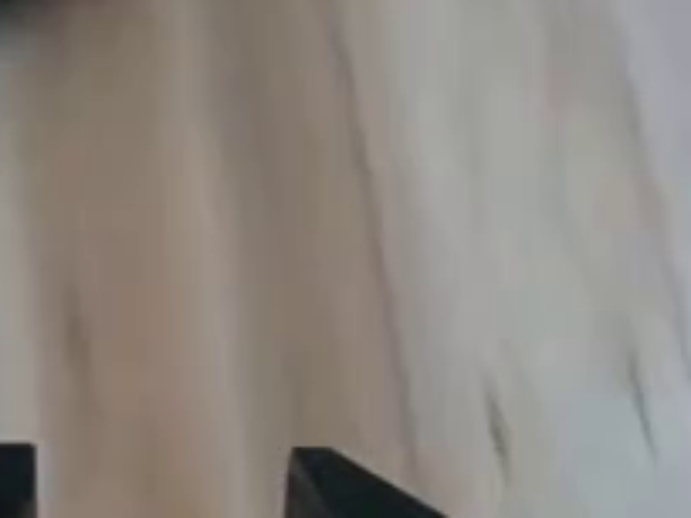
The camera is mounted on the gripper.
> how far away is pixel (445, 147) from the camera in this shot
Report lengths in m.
Approx. 0.245 m
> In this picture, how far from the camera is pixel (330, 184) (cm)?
Approx. 24.5 cm
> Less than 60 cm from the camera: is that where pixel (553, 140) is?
Yes
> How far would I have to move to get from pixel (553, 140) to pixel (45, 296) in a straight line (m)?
Approx. 0.113 m
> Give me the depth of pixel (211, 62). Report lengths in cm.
Approx. 25.3 cm
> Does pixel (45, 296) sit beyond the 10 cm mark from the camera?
Yes
